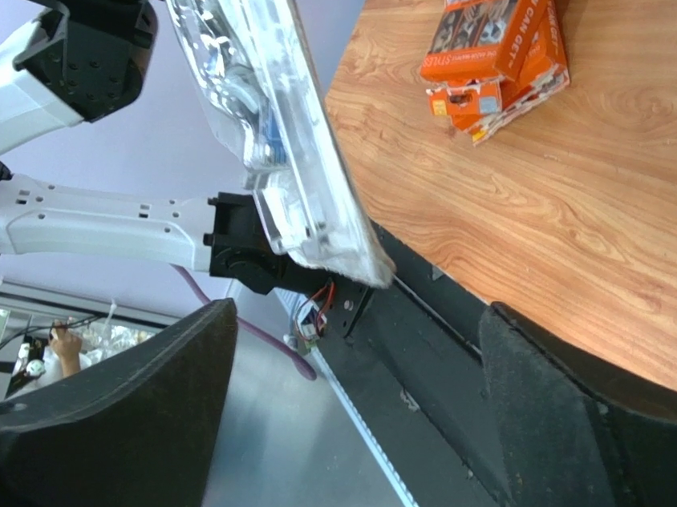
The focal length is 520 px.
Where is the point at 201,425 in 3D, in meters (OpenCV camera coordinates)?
(-0.032, 0.040, 0.122)

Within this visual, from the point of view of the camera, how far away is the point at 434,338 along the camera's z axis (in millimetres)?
428

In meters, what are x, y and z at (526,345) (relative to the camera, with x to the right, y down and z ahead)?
(0.040, 0.019, 0.107)

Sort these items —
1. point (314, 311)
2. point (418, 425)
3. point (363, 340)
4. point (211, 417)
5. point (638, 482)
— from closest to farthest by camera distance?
point (638, 482) → point (211, 417) → point (418, 425) → point (363, 340) → point (314, 311)

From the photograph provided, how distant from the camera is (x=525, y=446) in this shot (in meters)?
0.11

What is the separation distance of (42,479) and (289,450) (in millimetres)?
548

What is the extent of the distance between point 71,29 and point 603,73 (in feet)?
1.13

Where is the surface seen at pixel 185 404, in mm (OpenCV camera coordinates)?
(-33, 33, 112)

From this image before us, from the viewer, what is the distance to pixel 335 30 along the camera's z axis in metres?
0.79

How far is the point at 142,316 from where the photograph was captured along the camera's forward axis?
852 mm

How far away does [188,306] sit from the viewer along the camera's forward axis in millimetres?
883

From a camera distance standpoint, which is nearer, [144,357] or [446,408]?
[144,357]

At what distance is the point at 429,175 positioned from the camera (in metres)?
0.50

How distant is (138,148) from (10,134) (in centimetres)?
40.5

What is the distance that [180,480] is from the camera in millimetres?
109

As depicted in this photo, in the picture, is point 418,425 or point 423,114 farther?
point 423,114

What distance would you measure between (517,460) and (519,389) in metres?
0.02

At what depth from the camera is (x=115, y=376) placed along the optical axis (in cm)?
9.3

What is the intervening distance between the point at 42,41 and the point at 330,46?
52.9cm

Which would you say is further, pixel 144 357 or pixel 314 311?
pixel 314 311

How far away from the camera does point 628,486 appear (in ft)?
0.21

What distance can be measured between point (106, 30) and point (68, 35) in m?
0.02

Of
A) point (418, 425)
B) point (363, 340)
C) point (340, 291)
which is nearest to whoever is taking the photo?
point (418, 425)
